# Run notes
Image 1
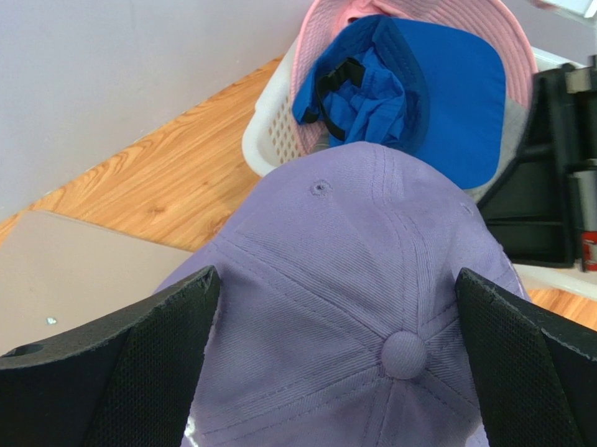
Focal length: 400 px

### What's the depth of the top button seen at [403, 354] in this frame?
0.128 m.

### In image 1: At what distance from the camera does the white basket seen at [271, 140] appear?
Somewhere near 0.374 m.

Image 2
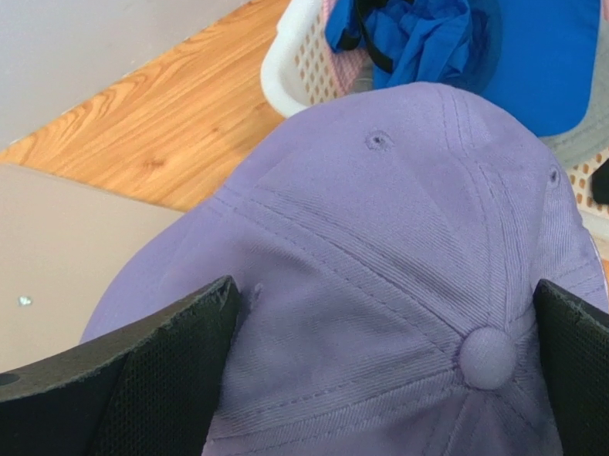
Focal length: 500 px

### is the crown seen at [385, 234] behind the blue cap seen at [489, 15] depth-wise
No.

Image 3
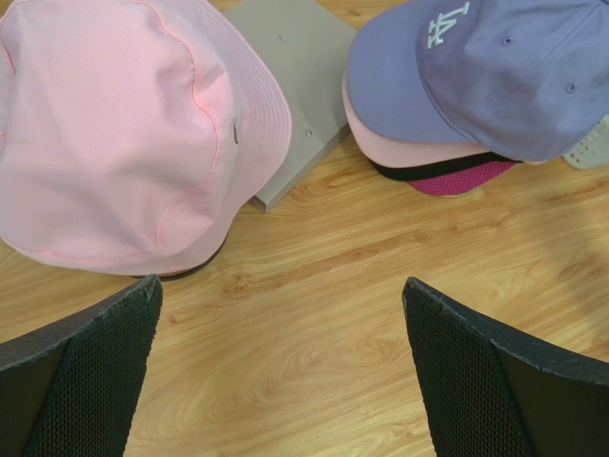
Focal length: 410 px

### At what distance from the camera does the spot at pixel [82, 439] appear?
It's 0.088 m away.

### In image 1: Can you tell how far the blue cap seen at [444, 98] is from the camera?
It's roughly 0.411 m from the lens.

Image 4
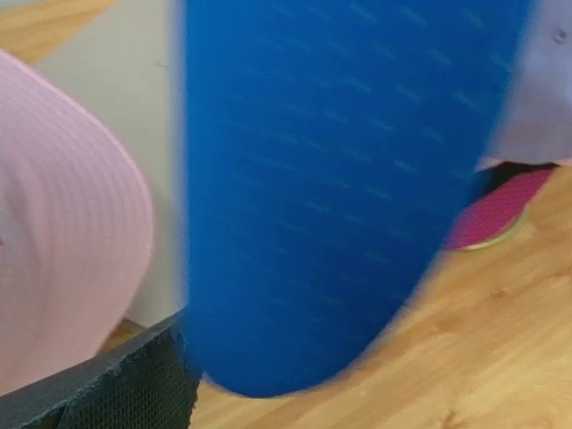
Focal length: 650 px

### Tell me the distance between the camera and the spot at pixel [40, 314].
It's 0.312 m away.

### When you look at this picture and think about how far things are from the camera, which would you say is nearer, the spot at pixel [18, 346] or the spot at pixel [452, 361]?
The spot at pixel [18, 346] is nearer.

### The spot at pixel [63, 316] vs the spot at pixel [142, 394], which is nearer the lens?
Should be the spot at pixel [142, 394].

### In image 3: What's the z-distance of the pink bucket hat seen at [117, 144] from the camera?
The pink bucket hat seen at [117, 144] sits about 0.207 m away.

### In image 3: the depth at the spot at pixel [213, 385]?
0.389 m or so.

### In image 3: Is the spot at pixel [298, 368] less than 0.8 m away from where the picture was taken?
Yes.

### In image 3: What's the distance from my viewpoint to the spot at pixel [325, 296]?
About 0.449 m from the camera.

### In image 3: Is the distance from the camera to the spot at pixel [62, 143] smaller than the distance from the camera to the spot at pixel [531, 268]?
Yes.

